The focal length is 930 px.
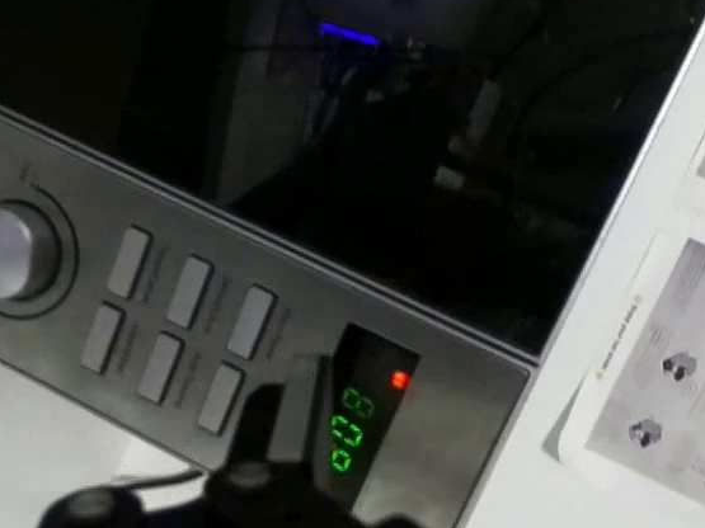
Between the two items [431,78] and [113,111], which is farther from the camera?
[113,111]

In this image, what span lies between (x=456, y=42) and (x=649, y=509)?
0.501m

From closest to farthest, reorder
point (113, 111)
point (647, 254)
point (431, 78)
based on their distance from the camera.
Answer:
point (431, 78)
point (113, 111)
point (647, 254)

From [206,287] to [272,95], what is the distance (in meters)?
0.060

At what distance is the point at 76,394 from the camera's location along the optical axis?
30.1cm

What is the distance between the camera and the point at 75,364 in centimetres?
30.0

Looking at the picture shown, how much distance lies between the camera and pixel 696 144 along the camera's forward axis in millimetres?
594

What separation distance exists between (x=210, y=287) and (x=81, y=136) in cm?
6.2

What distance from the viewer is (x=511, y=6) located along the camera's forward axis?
0.244 metres

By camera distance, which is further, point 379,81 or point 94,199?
point 94,199

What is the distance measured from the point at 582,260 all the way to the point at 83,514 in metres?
0.170

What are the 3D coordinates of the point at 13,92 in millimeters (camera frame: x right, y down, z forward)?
(-105, -53, 297)

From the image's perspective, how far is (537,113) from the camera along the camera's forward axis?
0.802ft

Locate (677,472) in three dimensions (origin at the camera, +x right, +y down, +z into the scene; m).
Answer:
(0.229, 0.147, 0.640)

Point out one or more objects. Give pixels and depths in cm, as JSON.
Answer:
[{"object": "button panel", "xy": [194, 331], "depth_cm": 28.5}, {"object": "green display", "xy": [357, 423], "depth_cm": 27.2}]

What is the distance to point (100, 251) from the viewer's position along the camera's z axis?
0.960ft

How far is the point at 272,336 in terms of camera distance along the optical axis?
27.7 centimetres

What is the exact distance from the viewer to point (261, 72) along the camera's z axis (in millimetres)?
270
